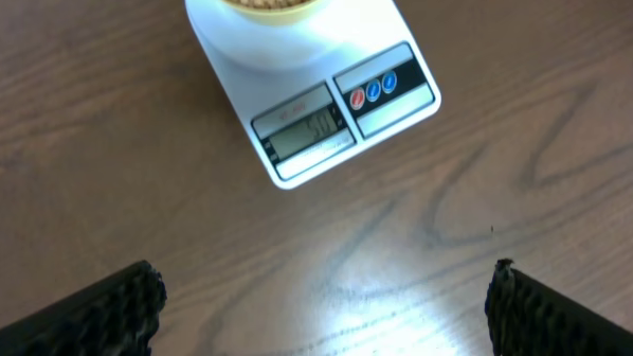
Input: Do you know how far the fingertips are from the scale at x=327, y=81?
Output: 20.2 centimeters.
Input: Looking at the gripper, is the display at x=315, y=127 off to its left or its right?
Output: Left.
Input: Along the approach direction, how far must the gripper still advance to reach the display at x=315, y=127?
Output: 18.6 centimeters.
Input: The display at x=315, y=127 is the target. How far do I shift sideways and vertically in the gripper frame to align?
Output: Left: 1.0 centimeters and down: 2.0 centimeters.
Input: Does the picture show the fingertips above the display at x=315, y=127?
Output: No.
